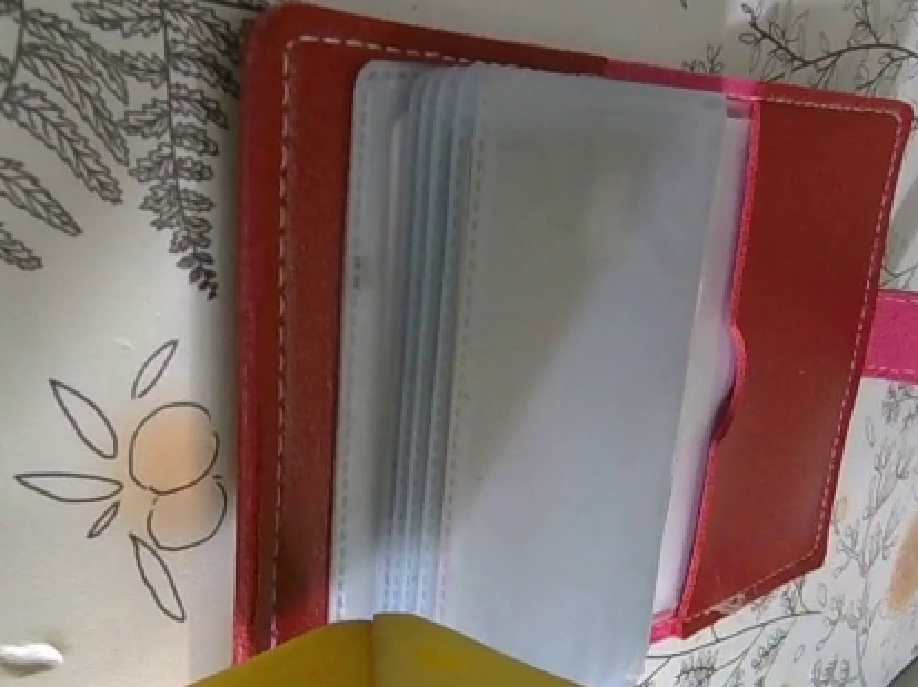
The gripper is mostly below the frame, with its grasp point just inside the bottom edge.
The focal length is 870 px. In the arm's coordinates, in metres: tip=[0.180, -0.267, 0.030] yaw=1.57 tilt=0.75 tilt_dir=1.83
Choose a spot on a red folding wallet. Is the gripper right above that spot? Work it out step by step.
Red folding wallet: at (812, 321)
Spot straight below the gripper: (313, 619)
Gap right in the picture ≈ 0.121 m
Gap up in the picture ≈ 0.016 m
Picture right, in the arm's axes = (cos(yaw), sin(yaw)) = (cos(1.57), sin(1.57)) = (0.001, 1.000)
Picture up, in the arm's axes = (-sin(yaw), cos(yaw)) = (-1.000, 0.001)
Move = gap right × picture right + gap up × picture up = 0.121 × (0.001, 1.000) + 0.016 × (-1.000, 0.001) = (-0.016, 0.121) m
New position = tip + move = (0.180, -0.267) + (-0.016, 0.121) = (0.164, -0.146) m
Length of the move = √((-0.016)² + 0.121²) = 0.122 m
Lined up (within 0.02 m)? 0.122 ≥ 0.02, so no
